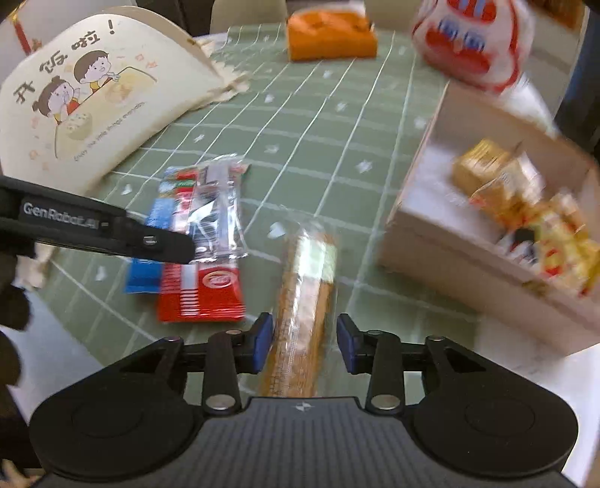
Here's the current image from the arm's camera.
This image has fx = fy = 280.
Query: Estimate depth: the spot at pixel (437, 350). (Unit: m) Roughly is fine.
Result: Depth: 0.08 metres.
Query: What's the spatial distance between the spot at pixel (161, 106) and the red-and-white face bag at (469, 41)? (Unit: m) Roughly is fine.
Result: ~0.47 metres
Query: Check whether the spot at pixel (201, 81) lies at a greater depth than the long brown cracker pack at (304, 300).
Result: yes
Query: Can you tell how far the cream cartoon-printed bag at (94, 94) is from the camera? (Unit: m) Roughly is fine.
Result: 0.24 metres or so.
Query: The orange pack at (330, 38) is how far from the camera? (Unit: m) Roughly is fine.
Result: 0.36 metres, roughly.
Query: What's nearer the camera in this picture, the cardboard box at (431, 244) or the spot at pixel (447, 212)?
Result: The cardboard box at (431, 244).
Query: Along the optical axis, what's the offset from the spot at pixel (235, 235) to the red-and-white face bag at (469, 41)? (Unit: m) Roughly is fine.
Result: About 0.07 metres further away.
